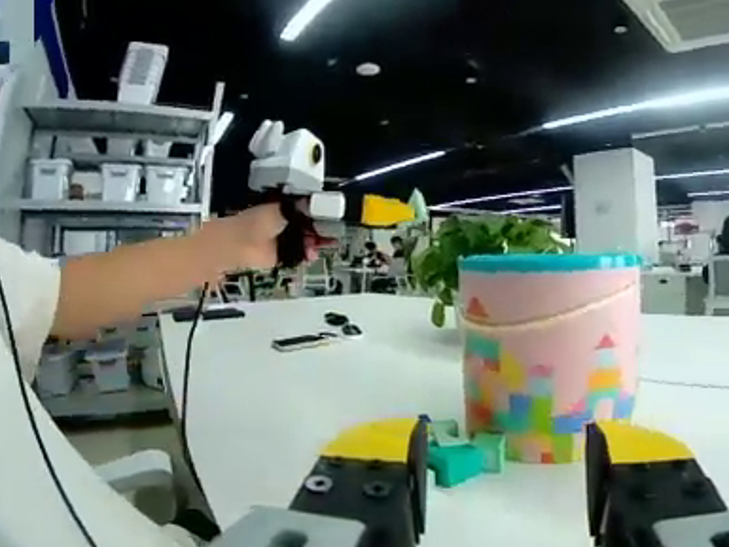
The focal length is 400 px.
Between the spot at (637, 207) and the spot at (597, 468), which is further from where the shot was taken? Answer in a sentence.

The more distant is the spot at (637, 207).

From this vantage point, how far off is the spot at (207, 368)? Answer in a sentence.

It's about 0.74 m away.

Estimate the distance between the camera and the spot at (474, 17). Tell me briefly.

Close to 2.42 m.

